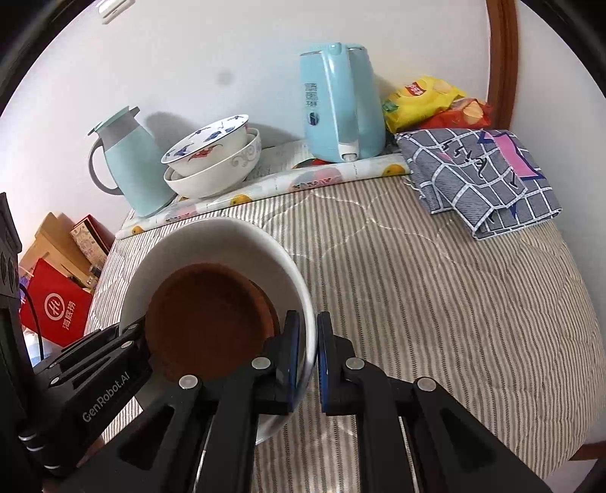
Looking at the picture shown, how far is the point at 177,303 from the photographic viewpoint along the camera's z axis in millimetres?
113

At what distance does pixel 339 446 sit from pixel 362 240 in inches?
9.14

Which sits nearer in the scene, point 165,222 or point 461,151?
point 461,151

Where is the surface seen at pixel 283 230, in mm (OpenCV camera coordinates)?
(-33, -38, 317)

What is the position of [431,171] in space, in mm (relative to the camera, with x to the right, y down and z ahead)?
(161, -113, 257)

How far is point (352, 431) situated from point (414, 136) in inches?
14.61

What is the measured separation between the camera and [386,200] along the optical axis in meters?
0.314

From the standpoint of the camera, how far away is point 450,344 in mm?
191

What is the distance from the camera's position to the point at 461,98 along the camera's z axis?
0.921 feet

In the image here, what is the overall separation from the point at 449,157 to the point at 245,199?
0.320 m

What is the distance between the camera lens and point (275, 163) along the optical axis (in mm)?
425

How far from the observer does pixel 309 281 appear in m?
0.265

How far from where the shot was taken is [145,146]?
0.342 metres

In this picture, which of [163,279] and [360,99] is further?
[360,99]

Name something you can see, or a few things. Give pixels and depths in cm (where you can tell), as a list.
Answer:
- red bag (57, 307)
- white bowl (212, 239): 13.2 cm
- brown bowl (205, 319): 11.8 cm

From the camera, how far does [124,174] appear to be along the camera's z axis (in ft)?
1.096

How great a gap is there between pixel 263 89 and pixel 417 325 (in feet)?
1.597

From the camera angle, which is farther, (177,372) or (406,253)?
(406,253)
